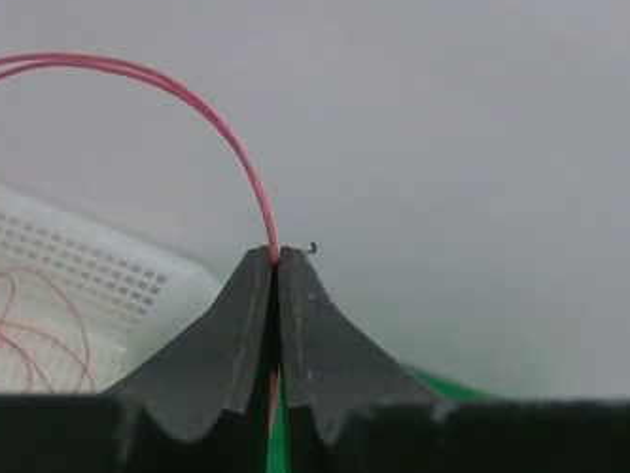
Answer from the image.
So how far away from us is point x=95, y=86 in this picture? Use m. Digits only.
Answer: 0.443
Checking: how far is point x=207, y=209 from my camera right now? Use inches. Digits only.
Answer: 20.8
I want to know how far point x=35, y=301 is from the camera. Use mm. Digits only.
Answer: 586
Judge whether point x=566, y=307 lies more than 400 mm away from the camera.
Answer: Yes.
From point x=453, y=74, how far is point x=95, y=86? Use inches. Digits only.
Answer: 8.4
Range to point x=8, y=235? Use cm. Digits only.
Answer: 54.1
